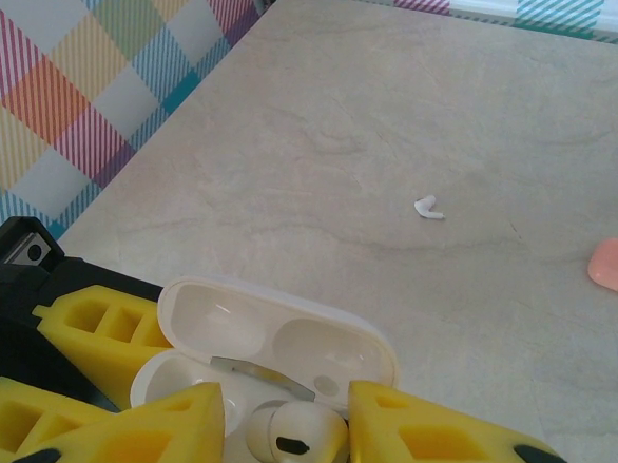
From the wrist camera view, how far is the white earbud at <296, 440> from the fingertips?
About 9 mm

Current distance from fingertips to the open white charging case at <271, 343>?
About 14 mm

